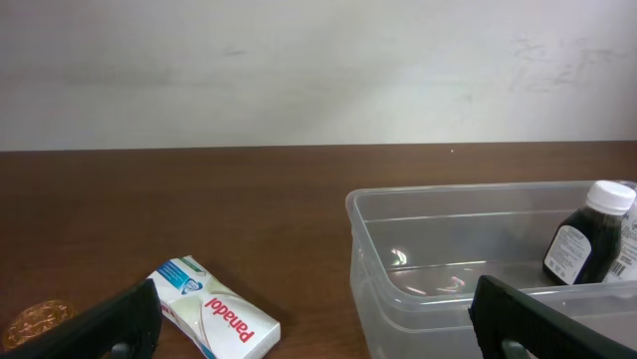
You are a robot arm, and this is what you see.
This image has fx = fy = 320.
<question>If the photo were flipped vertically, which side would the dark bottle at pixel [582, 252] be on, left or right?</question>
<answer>Right</answer>
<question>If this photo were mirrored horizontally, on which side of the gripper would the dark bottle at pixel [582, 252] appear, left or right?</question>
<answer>Left</answer>
